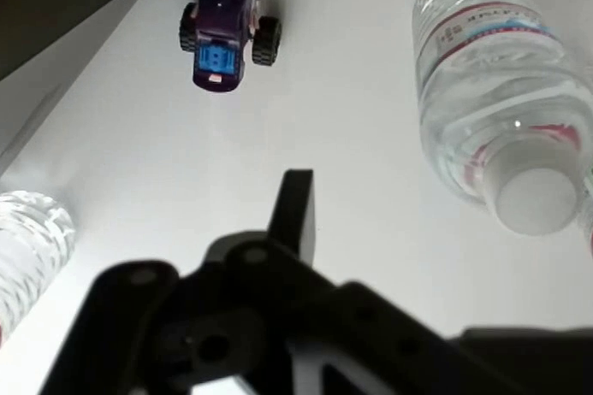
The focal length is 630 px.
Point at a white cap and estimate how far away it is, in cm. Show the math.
Position in the image: (532, 182)
Endpoints: (529, 137), (534, 234)
Apparent size = √((534 - 529)² + (234 - 137)²) = 97 px
Physical size ≈ 3.1 cm
Distance from the camera = focal length · physical size / apparent size = 630 · 3.1 / 97 = 20.1 cm
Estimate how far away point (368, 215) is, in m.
0.440
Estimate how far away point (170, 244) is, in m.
0.459
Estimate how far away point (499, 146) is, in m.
0.203
